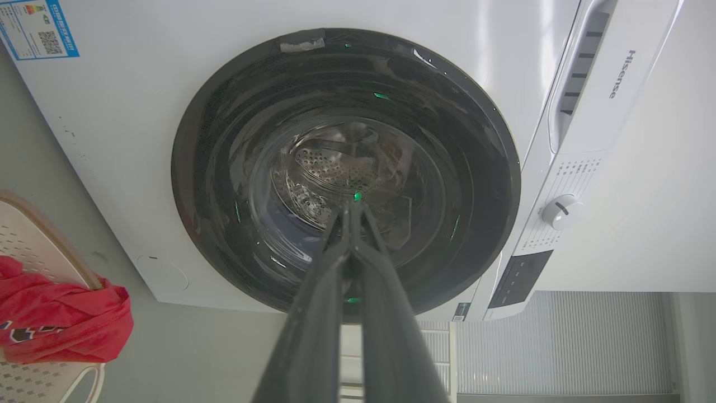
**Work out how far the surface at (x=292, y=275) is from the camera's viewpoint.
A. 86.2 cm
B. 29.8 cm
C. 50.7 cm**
C.

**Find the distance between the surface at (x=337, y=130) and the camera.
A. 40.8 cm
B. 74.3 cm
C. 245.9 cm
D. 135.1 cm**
A.

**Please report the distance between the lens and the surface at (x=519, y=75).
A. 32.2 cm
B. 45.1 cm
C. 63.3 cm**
A.

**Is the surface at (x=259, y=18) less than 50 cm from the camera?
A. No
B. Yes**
B.

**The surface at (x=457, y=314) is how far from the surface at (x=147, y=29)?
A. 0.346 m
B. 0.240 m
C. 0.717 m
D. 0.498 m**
C.

